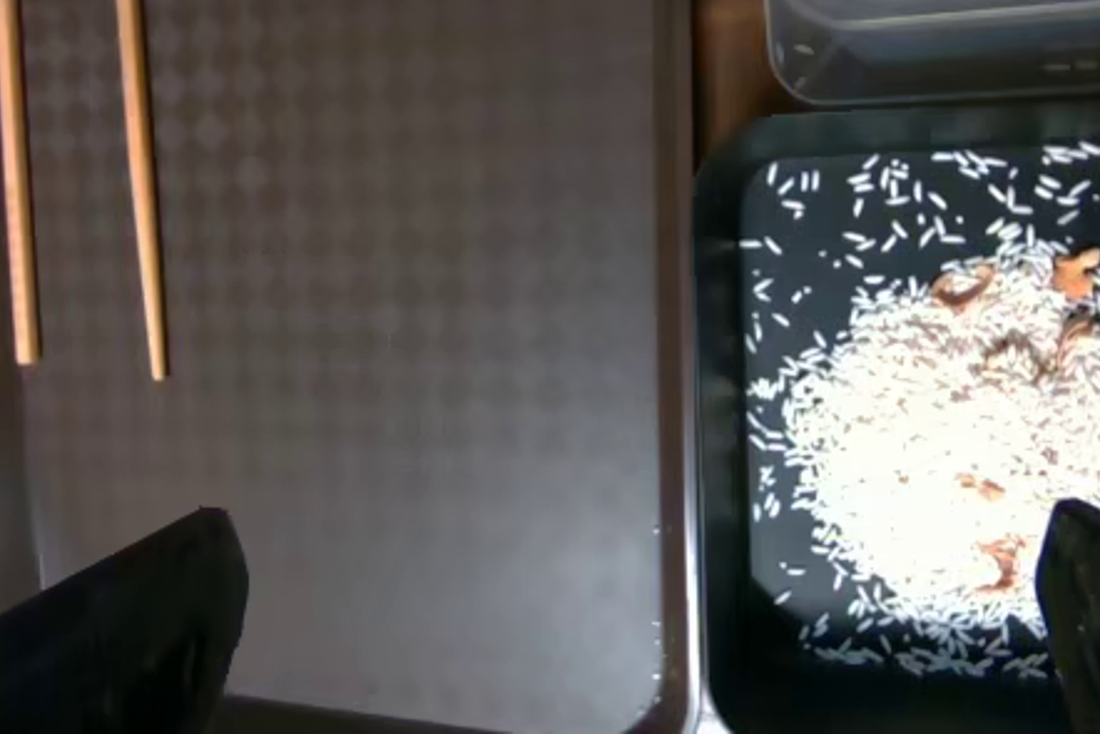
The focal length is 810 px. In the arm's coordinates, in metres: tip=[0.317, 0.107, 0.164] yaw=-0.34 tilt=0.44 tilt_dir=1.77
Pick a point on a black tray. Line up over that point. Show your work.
Black tray: pixel (785, 692)
Spot straight below the gripper: (752, 360)
Gap right in the picture: about 0.012 m
Gap up in the picture: about -0.110 m
Picture right, in the arm's axes = (cos(yaw), sin(yaw)) = (cos(-0.34), sin(-0.34)) = (0.943, -0.333)
Picture up, in the arm's axes = (-sin(yaw), cos(yaw)) = (0.333, 0.943)
Move = gap right * picture right + gap up * picture up = 0.012 * (0.943, -0.333) + (-0.110) * (0.333, 0.943) = (-0.025, -0.108) m
Goal = tip + move = (0.317, 0.107) + (-0.025, -0.108) = (0.292, -0.001) m
Distance to move = sqrt((-0.025)^2 + (-0.108)^2) = 0.111 m
Lined up already (within 0.02 m)? 0.111 >= 0.02, so no
